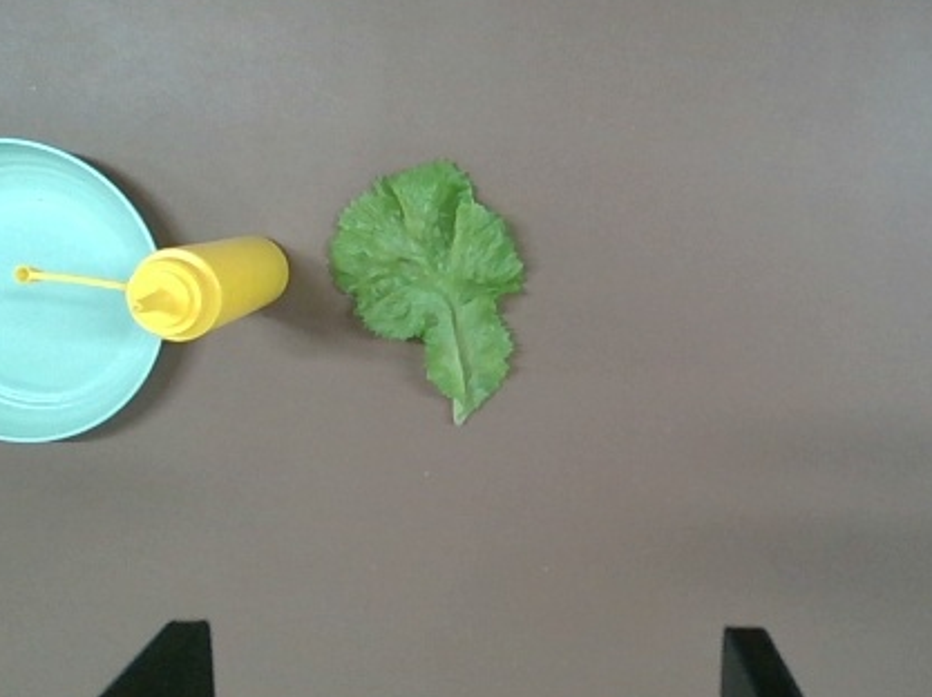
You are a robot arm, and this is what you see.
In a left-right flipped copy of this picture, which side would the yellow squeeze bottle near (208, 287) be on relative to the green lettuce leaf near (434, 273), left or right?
Right
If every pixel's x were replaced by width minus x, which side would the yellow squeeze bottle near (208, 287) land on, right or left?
Right
